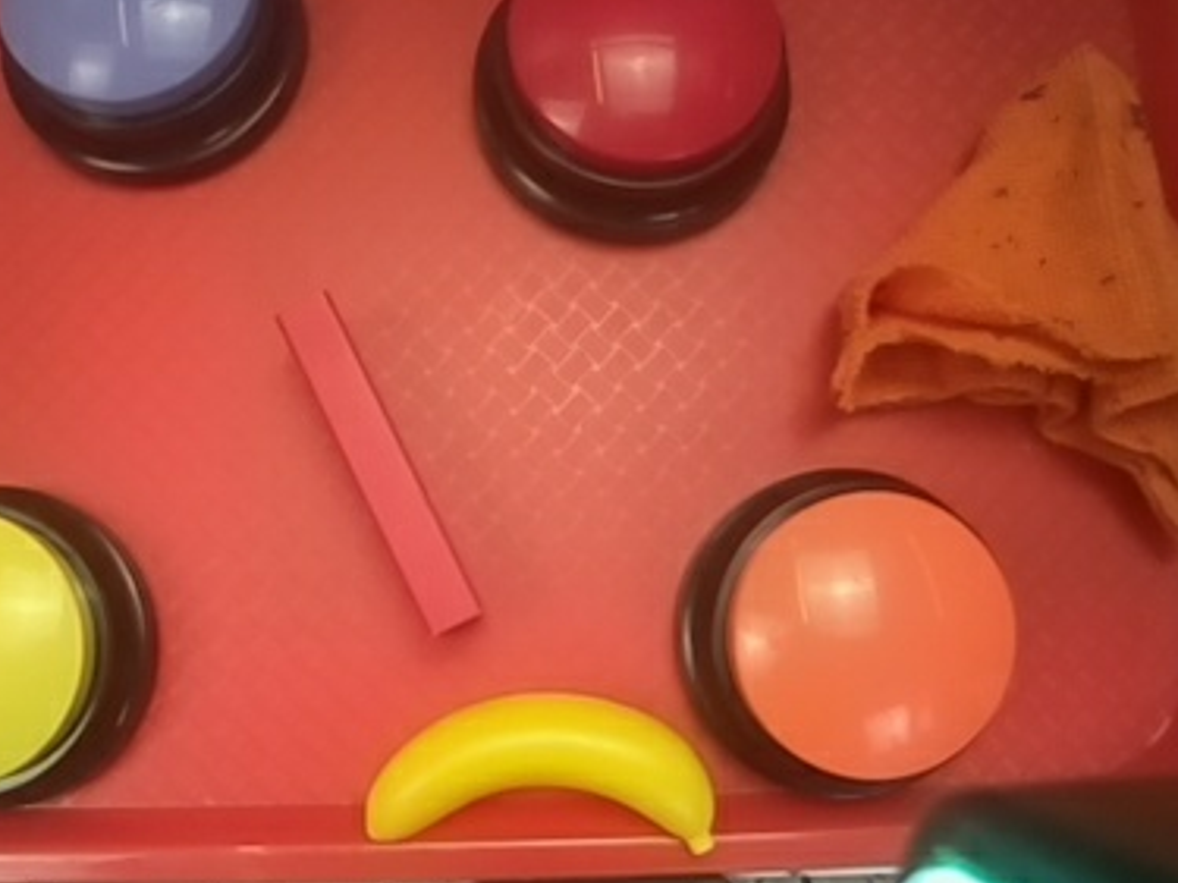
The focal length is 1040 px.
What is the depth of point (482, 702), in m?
0.31
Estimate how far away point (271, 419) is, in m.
0.31
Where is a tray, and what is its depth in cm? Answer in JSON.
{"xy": [585, 328], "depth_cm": 31.2}
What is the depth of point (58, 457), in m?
0.31
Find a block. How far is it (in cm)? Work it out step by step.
Location: (381, 466)
Edges: (302, 307), (458, 625)
Size in pixels = √((458 − 302)² + (625 − 307)²) = 354 px
True size ≈ 10.0 cm
Depth = focal length × true size / size in pixels = 1040 × 10.0 / 354 = 29.4 cm
